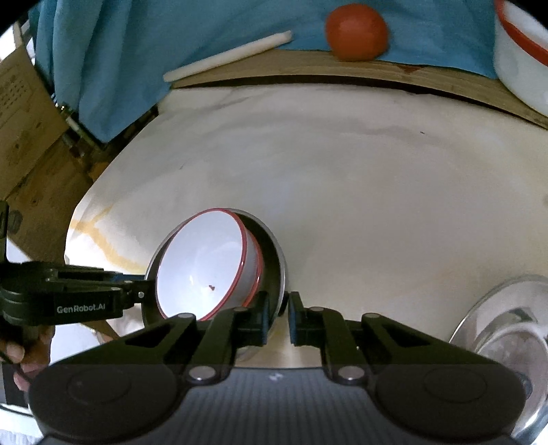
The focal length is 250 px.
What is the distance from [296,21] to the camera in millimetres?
244

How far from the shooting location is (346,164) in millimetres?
227

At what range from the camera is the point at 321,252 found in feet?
0.64

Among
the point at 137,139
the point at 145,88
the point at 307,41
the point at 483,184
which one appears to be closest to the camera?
the point at 483,184

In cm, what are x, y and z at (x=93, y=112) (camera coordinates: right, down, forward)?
(-29.5, -20.3, 28.8)

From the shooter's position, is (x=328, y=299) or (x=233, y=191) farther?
(x=233, y=191)

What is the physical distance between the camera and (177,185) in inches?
11.38

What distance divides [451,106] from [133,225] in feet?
1.30

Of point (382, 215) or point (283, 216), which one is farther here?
point (283, 216)

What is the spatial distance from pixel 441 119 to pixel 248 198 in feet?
0.74

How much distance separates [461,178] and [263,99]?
27.0 centimetres

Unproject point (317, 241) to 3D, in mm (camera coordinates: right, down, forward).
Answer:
(32, 2, 201)

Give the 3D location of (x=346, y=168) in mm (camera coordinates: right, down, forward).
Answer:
(65, -66, 225)

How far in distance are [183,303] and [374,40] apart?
0.947ft

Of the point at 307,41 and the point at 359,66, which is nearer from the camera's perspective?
the point at 359,66

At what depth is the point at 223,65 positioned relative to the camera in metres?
0.31

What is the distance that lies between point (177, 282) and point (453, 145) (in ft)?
0.92

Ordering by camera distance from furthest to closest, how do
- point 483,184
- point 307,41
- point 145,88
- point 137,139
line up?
point 137,139 → point 145,88 → point 307,41 → point 483,184

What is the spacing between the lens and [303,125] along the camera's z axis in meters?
0.27

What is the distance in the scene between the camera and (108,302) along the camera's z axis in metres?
0.12

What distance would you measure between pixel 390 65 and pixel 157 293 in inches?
11.61

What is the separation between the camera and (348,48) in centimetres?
19.5

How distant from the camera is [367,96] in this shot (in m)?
0.25
